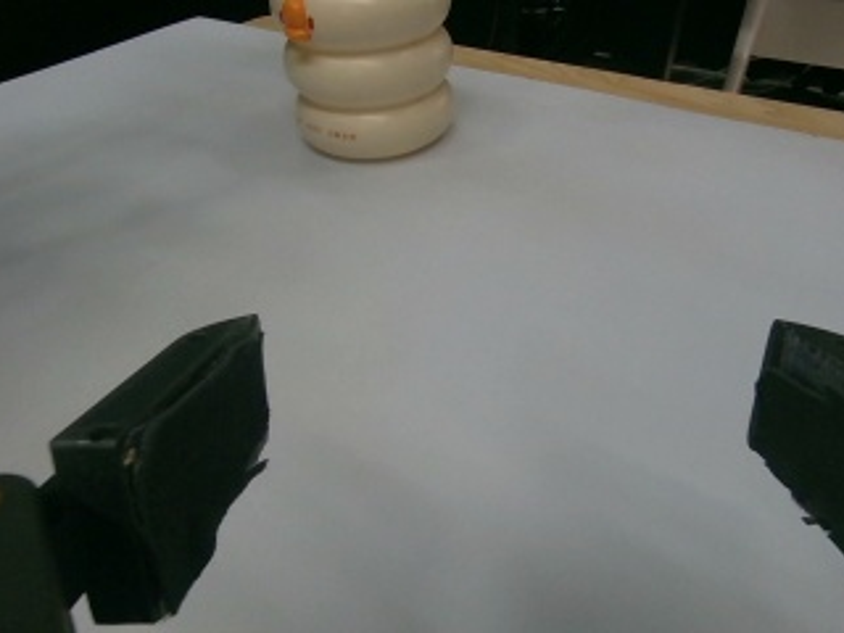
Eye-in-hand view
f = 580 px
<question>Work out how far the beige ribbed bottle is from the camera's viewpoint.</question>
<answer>Maybe 311 mm.</answer>
